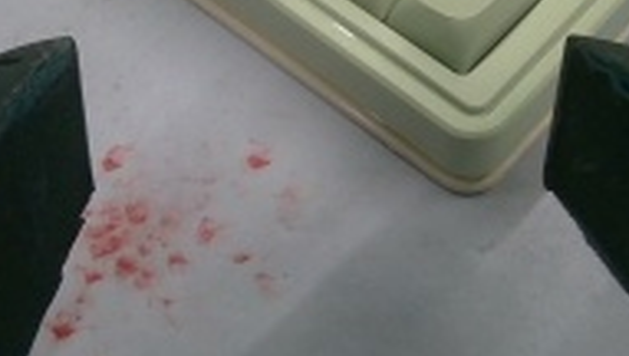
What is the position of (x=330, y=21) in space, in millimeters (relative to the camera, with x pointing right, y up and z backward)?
(3, 29, -133)

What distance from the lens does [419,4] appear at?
0.405 feet

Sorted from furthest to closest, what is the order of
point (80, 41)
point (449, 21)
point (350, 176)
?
point (80, 41)
point (350, 176)
point (449, 21)

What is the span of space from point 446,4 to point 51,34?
101 mm

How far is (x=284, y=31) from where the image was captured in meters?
0.14

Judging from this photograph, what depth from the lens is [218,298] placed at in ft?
0.45

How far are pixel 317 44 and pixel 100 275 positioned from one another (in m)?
0.06

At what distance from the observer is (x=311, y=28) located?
0.13m

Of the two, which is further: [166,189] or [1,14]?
[1,14]

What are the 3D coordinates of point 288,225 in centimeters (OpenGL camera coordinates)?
(-0.5, -0.9, -14.1)

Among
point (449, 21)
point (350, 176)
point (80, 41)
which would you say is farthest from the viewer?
point (80, 41)

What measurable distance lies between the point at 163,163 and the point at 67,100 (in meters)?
0.05

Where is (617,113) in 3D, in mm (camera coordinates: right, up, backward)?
(39, 8, -93)

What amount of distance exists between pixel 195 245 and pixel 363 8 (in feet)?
0.18

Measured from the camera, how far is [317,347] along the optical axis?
12.9 cm

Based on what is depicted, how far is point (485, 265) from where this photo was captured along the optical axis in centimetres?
13.2

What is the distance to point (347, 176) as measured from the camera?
0.14m

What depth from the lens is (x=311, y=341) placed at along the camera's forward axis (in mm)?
130

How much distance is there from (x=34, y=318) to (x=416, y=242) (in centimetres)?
7.2

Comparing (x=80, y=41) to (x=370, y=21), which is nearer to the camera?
(x=370, y=21)

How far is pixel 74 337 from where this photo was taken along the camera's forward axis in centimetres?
13.6

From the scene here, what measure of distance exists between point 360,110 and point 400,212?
2.1 centimetres

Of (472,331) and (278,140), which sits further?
(278,140)
